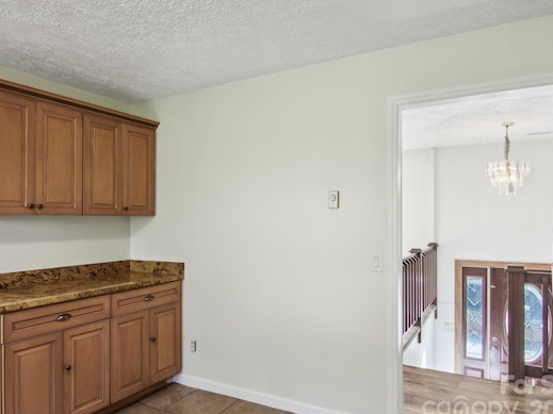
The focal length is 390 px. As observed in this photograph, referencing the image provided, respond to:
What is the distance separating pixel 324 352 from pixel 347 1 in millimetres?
2272

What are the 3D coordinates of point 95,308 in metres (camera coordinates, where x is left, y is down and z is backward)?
(1.29, 0.72, -2.78)

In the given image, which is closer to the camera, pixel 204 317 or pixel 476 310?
pixel 204 317

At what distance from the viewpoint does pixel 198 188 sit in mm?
3464

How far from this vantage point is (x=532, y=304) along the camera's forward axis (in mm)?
4974

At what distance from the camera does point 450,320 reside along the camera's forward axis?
6050 millimetres

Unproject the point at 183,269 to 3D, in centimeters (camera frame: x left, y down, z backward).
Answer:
(83, 56, -352)

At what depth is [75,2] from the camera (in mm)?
2020

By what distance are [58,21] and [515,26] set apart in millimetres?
2606

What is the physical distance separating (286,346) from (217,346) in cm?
65

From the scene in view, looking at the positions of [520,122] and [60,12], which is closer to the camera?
[60,12]

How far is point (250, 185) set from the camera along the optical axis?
3207 mm

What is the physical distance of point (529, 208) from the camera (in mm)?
5603

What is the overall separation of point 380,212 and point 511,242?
159 inches

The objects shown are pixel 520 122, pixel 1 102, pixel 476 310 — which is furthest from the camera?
pixel 476 310

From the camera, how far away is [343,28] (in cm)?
235

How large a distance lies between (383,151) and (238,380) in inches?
84.4

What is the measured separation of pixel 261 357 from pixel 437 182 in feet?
14.3

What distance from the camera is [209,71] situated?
3.02 metres

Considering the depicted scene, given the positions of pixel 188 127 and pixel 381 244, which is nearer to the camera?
pixel 381 244

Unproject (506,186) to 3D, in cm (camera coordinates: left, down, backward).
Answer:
(-285, -25, -496)

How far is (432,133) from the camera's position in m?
5.08

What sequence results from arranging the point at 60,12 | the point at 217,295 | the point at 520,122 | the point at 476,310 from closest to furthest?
the point at 60,12, the point at 217,295, the point at 520,122, the point at 476,310
